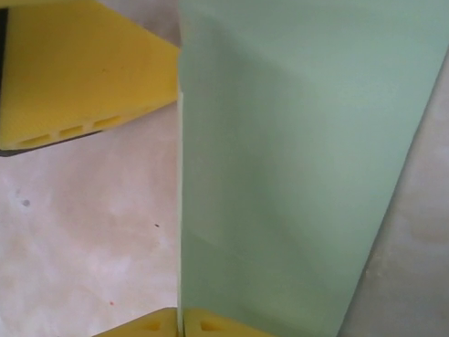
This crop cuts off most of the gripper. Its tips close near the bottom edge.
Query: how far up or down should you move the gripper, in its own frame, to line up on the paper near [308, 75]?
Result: Up: 5.6 centimeters
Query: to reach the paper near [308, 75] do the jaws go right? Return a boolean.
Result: True
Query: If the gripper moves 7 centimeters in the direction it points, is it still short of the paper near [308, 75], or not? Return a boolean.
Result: False
